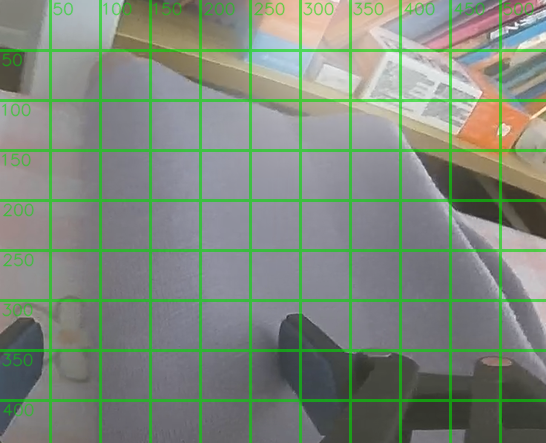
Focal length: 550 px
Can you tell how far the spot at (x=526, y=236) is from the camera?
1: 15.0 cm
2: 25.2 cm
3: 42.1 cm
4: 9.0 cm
3

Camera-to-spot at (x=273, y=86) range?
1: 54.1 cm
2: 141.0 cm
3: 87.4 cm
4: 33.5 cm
4

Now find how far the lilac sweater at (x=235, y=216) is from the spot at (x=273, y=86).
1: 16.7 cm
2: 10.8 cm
1

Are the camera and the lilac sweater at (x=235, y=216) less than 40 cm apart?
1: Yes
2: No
1

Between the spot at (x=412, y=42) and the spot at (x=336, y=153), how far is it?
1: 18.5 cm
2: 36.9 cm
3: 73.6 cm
1

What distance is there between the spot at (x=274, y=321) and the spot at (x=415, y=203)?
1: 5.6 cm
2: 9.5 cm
2

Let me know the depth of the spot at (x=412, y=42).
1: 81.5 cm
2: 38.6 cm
2

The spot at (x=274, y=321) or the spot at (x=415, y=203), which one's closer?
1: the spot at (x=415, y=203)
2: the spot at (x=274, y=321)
2

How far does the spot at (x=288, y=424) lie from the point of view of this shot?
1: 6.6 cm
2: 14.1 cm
2

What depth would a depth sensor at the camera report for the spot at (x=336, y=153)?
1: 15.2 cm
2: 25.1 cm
2

